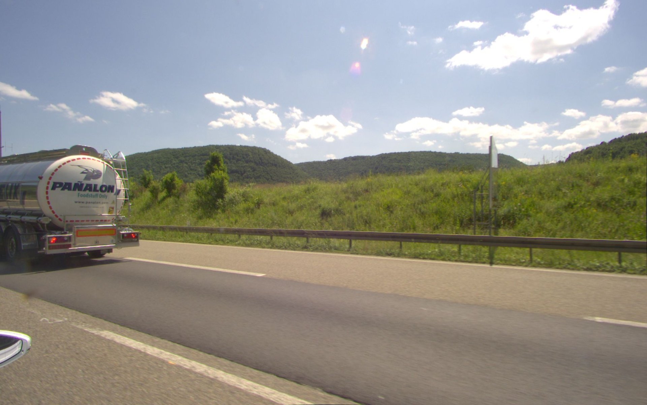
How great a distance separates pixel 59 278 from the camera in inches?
292

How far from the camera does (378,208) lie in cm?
1739

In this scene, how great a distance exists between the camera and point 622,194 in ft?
40.3

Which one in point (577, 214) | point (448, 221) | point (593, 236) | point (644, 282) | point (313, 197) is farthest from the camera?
point (313, 197)

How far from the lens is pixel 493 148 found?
36.5ft

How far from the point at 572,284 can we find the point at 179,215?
76.4 ft

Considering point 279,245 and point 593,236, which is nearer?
point 593,236

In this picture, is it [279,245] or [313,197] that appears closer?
[279,245]

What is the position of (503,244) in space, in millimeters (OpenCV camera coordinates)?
(5464, 1033, 10040)

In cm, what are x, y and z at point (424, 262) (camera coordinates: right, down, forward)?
(305, 158, 1006)

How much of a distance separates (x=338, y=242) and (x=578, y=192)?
9.77 metres

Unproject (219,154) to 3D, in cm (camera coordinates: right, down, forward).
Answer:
(-1229, -611, 3892)

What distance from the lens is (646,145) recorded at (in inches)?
591

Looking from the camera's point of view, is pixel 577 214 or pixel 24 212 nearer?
pixel 24 212

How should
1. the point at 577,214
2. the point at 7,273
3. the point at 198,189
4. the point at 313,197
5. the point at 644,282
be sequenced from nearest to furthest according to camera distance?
the point at 644,282 → the point at 7,273 → the point at 577,214 → the point at 313,197 → the point at 198,189

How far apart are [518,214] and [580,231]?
7.13 ft

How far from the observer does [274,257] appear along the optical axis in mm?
11331

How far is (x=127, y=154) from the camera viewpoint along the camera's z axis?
1053 cm

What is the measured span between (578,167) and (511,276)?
1042 cm

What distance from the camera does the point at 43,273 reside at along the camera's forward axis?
8.16 m

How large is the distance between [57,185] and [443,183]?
15.8m

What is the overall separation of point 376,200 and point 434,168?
4.66 meters

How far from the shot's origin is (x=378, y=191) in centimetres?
1866
